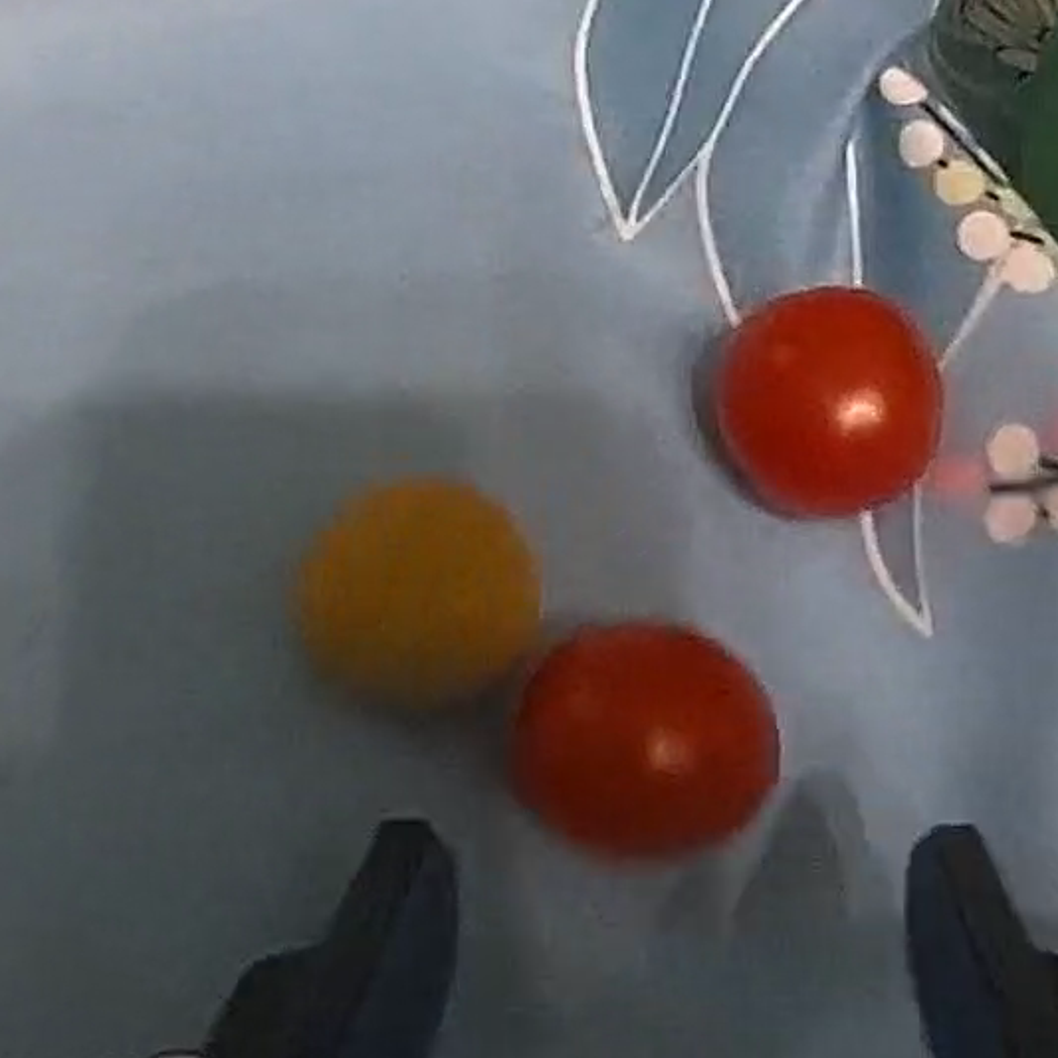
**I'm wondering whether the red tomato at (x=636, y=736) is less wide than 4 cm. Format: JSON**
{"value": true}

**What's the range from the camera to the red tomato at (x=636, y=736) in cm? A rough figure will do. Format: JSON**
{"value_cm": 12}

